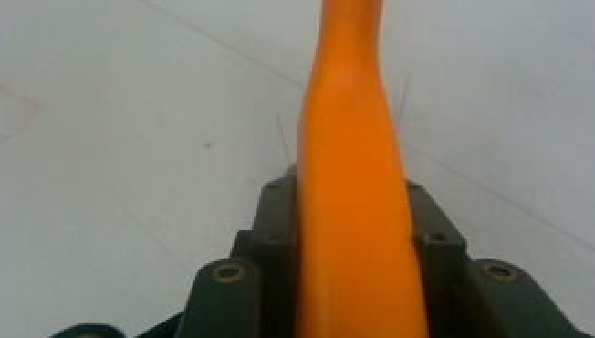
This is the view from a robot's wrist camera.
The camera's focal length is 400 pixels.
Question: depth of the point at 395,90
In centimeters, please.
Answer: 17.3

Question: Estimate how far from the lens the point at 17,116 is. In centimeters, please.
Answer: 21.4

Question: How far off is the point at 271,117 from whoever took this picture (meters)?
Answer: 0.179

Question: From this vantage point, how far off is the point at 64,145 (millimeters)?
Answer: 196

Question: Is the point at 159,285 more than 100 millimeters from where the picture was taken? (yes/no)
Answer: yes

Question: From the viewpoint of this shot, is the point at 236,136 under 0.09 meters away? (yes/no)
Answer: no

